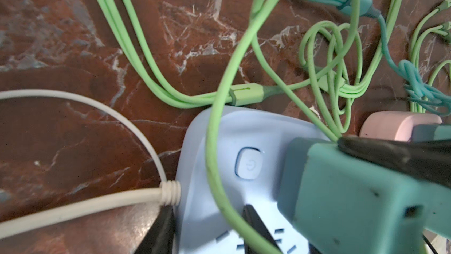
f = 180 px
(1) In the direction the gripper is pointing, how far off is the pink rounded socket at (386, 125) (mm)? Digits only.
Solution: 77
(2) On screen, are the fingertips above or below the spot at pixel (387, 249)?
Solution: above
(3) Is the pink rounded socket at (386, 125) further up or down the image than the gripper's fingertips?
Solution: up
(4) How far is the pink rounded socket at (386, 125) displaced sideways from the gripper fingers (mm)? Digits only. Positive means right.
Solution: +163
